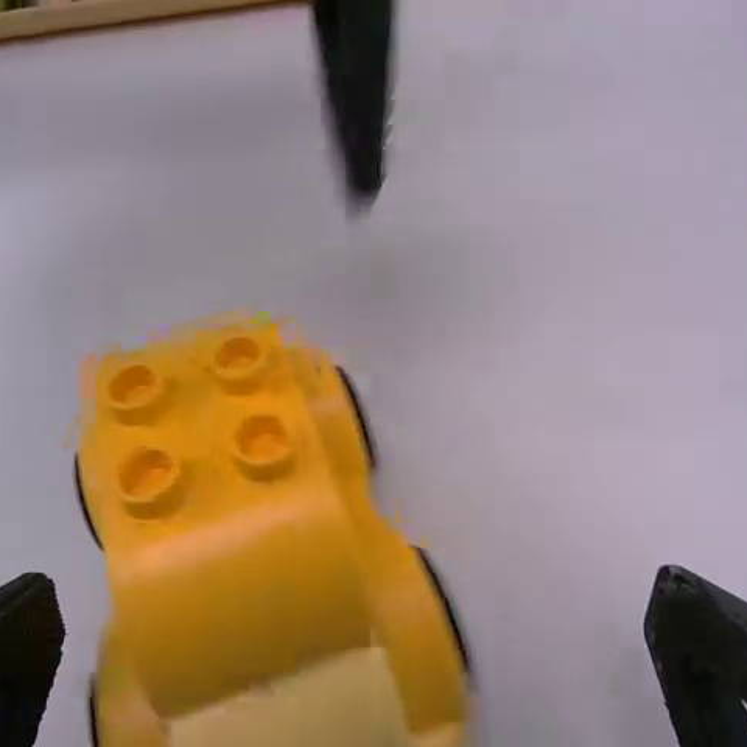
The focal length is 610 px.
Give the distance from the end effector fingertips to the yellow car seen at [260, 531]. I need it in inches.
0.9
